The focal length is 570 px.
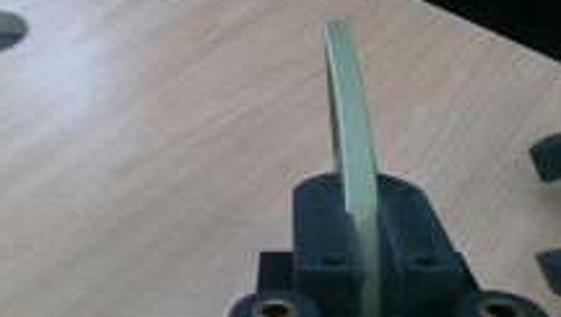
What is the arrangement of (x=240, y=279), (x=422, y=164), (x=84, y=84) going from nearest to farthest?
(x=240, y=279) → (x=422, y=164) → (x=84, y=84)

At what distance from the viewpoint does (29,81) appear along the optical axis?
341 mm

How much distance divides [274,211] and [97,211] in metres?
0.087

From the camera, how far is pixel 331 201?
0.098 metres

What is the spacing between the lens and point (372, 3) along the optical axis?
1.413ft

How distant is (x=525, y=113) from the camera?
14.02 inches

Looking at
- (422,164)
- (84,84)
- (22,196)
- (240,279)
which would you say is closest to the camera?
(240,279)

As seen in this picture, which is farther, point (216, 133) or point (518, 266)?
point (216, 133)

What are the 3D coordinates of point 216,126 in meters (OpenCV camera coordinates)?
(-0.036, -0.018, 0.325)

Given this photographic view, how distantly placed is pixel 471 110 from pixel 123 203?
217 mm

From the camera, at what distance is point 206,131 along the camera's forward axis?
1.054 feet

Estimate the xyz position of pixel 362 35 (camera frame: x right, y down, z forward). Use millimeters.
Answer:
(58, -86, 401)

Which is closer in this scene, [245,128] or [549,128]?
[245,128]

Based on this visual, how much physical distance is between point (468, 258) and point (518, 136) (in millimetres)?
105

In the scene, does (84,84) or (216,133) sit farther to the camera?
(84,84)

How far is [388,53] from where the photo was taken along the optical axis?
1.273 feet

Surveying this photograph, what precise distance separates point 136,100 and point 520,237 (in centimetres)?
22.7

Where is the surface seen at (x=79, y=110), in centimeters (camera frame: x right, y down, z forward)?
(-11.5, -2.7, 32.6)

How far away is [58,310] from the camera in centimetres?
23.8

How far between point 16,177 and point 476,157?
25.0 centimetres

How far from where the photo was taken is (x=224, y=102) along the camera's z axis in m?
0.340

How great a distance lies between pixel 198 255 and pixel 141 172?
6.1cm

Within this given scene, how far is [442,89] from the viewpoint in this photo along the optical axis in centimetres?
36.4
